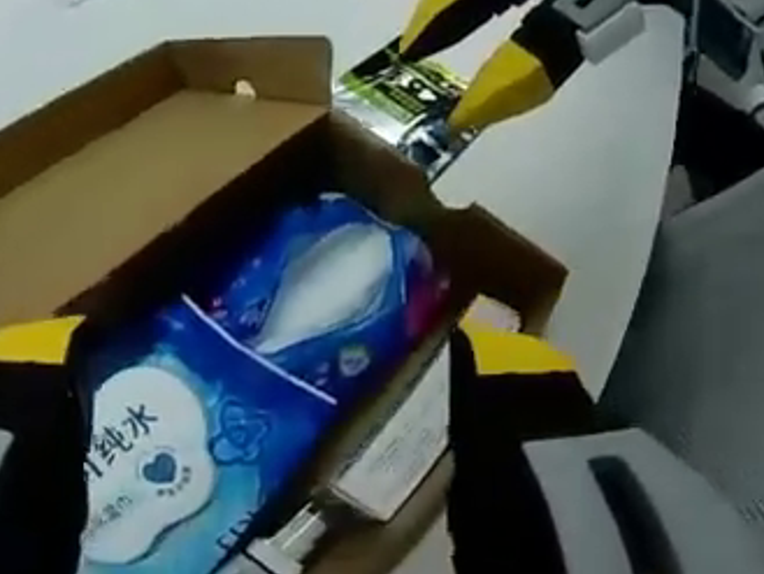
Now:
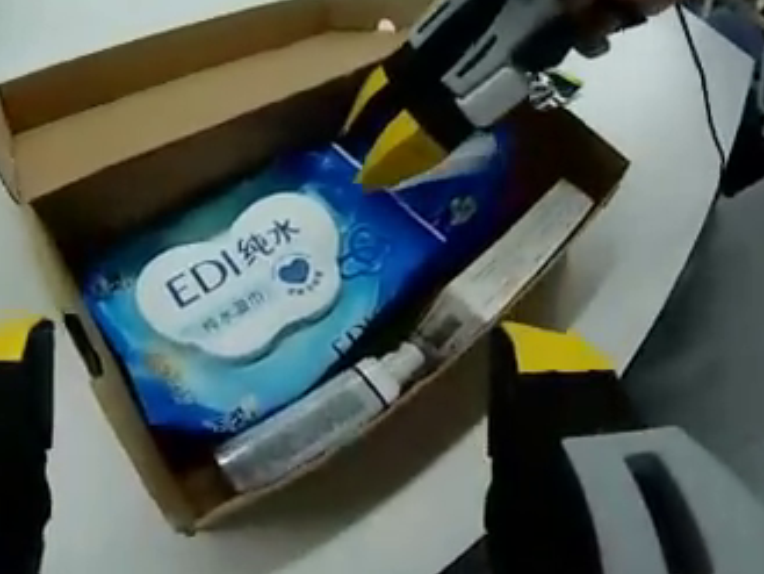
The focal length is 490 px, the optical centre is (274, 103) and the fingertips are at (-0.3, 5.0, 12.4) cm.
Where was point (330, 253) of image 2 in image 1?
[197, 440]
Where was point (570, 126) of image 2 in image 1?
[483, 234]
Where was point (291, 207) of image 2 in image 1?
[145, 387]
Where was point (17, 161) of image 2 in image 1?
out of view
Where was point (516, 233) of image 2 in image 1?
[419, 399]
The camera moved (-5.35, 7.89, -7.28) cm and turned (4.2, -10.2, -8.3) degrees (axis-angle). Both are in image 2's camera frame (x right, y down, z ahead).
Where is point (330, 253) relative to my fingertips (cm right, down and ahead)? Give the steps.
Same point in image 1: (197, 440)
Lens distortion: too large to triangulate
Depth by eye ≈ 24.1 cm
Right of the camera ≈ 2.9 cm
Down from the camera ≈ 7.7 cm
Offset = (right, down, depth) - fingertips = (2.9, 7.7, 24.1) - (-0.3, 5.0, 12.4) = (3.2, 2.7, 11.7) cm
Is that point where the fingertips would close? no
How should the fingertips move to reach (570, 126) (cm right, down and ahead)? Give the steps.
Same point in image 1: (483, 234)
Lens distortion: significant, but it mostly cancels in the depth
Without the rotation = (483, 234) rotated by (-4.2, 10.2, 8.3) degrees = (575, 328)
Disparity in y = 328 - 126 = 202 px
Pixels from centre = 328 - 103 = 225 px
Depth = (focal length × move down - pixels from centre × move ahead) / disparity = (490 × 7.89 - 225 × (-7.28)) / 202 = (3866.1 - (-1638)) / 202 = 5504.1 / 202 = 27.2 cm
Right of the camera ≈ 18.9 cm
Down from the camera ≈ 1.5 cm
Offset = (right, down, depth) - fingertips = (18.9, 1.5, 27.2) - (-0.3, 5.0, 12.4) = (19.2, -3.5, 14.8) cm
Is that point where the fingertips would close? no
